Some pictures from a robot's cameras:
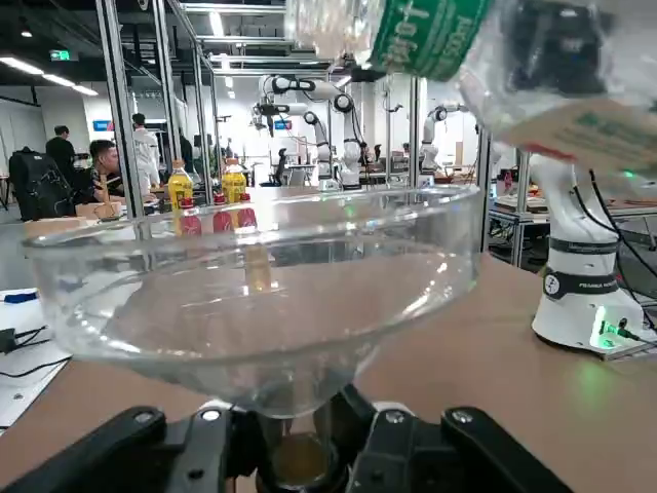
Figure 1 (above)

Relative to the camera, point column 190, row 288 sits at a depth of 0.09 m.
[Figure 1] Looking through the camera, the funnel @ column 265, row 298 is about 0.09 m away.
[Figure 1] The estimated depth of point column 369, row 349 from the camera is 0.11 m.
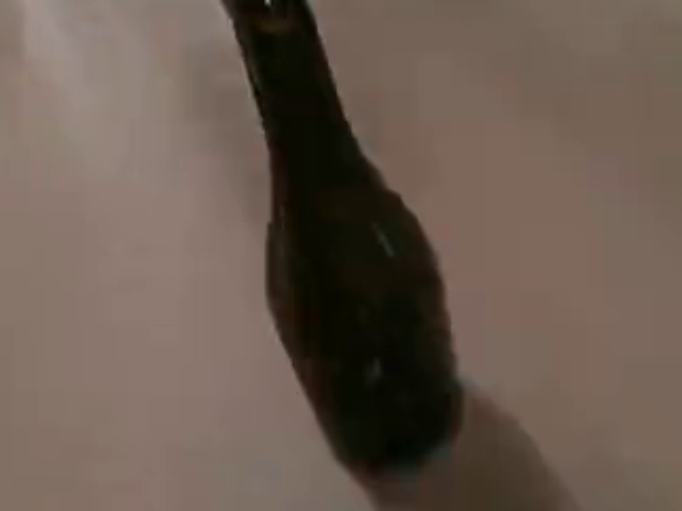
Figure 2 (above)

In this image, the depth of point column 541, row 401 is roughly 0.48 m.
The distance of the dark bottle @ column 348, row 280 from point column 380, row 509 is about 0.16 m.
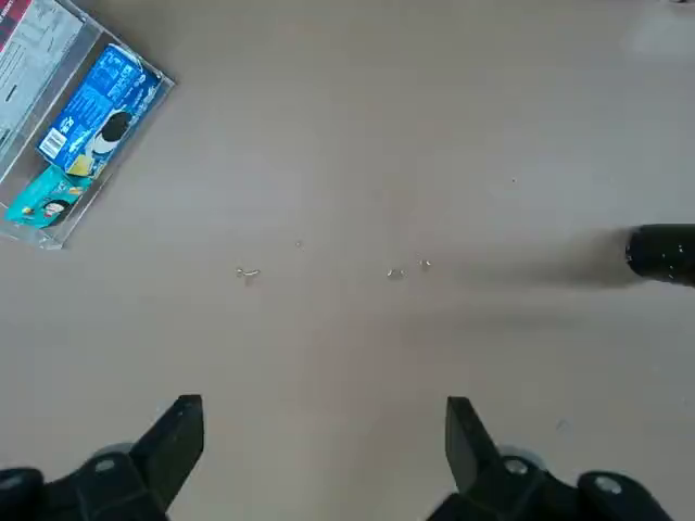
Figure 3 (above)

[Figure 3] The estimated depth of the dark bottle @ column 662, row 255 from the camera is 0.58 m.
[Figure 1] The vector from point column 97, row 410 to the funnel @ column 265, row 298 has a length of 0.67 m.
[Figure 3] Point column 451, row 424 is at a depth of 0.13 m.
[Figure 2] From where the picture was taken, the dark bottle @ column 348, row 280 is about 0.36 m away.
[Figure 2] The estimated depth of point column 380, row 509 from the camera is 0.45 m.
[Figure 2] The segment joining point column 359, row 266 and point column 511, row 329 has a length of 0.19 m.
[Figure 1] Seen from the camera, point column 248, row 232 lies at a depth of 0.10 m.
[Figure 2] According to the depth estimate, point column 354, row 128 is 0.66 m from the camera.
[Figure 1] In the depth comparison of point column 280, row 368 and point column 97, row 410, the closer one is point column 280, row 368.
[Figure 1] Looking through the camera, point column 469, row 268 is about 0.12 m away.
